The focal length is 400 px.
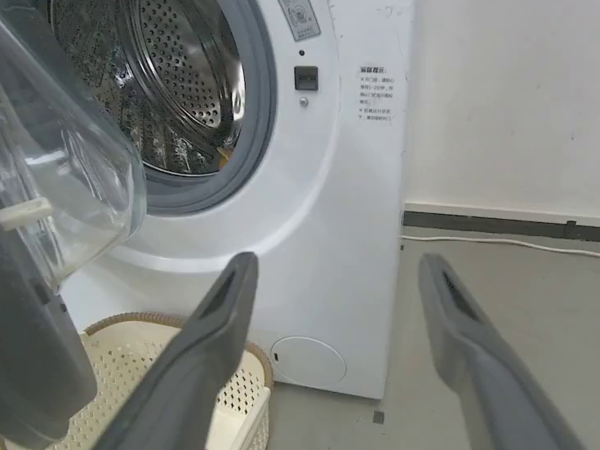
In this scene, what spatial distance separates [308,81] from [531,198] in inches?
28.93

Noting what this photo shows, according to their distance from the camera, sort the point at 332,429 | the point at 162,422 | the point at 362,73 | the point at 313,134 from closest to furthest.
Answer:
the point at 162,422 < the point at 362,73 < the point at 313,134 < the point at 332,429

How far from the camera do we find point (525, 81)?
781mm

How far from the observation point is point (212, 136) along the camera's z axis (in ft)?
1.51

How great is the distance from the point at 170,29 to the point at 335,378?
48.9 centimetres

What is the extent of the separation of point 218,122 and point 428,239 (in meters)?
0.67

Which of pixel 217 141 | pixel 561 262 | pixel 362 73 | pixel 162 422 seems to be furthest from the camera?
pixel 561 262

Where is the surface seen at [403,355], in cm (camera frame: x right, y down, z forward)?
(18.2, 23.0, 68.4)

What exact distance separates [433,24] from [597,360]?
68.7 cm

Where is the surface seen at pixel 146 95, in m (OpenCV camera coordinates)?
(-0.172, -0.145, 0.466)

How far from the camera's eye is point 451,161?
90.7 centimetres

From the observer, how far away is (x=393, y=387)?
0.63 meters

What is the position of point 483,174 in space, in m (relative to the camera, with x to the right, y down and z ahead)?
(0.422, -0.117, 0.898)

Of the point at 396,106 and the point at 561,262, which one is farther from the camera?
the point at 561,262

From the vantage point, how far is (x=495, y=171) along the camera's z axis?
34.90 inches

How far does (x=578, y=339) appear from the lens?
2.217 feet

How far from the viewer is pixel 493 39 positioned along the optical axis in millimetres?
762

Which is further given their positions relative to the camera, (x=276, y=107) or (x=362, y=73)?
(x=276, y=107)

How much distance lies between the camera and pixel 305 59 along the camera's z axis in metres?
0.37

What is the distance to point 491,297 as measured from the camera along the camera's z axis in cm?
78.3

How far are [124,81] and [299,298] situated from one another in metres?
0.32

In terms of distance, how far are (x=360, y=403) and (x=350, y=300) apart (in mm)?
227

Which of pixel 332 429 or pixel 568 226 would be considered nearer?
pixel 332 429
